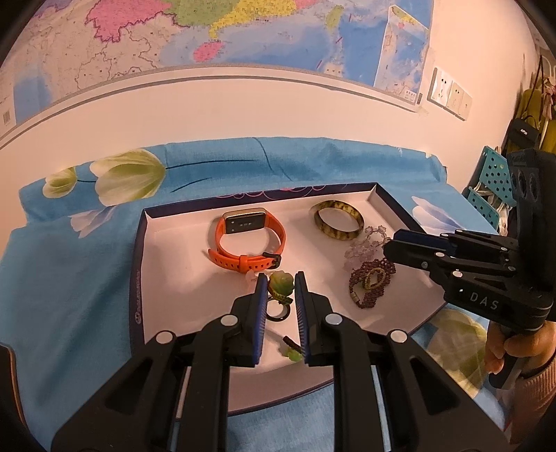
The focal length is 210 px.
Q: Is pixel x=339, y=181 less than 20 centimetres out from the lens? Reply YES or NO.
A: NO.
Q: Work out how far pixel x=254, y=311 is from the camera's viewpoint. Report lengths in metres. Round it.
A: About 0.09 metres.
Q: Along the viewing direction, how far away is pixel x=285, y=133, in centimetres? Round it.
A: About 32 centimetres.
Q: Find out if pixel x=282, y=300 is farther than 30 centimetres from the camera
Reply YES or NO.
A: NO.
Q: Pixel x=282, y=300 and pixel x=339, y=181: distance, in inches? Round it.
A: About 11 inches.
